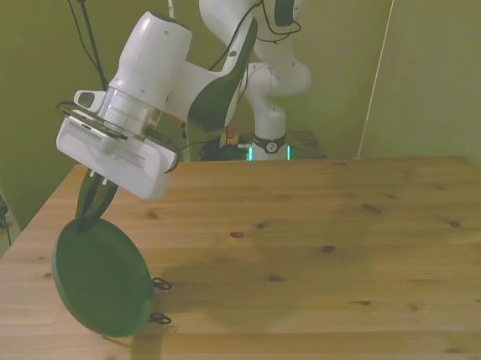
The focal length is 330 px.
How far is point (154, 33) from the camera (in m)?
0.437
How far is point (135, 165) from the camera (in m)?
0.462
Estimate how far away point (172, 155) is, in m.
0.459
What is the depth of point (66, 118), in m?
0.503
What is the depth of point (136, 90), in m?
0.447
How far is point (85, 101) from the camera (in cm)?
48.1
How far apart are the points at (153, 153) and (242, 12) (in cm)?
33.4
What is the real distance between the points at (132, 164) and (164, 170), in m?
0.048
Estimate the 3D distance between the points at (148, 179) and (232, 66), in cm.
25.1
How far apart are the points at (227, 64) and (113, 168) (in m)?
0.264
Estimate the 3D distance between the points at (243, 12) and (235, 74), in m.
0.138
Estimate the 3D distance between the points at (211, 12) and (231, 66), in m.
0.141
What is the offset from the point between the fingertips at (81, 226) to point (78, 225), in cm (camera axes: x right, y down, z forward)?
0.0, -0.4, -1.2
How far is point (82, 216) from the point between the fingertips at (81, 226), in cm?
2.4
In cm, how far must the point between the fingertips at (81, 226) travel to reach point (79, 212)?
2.6
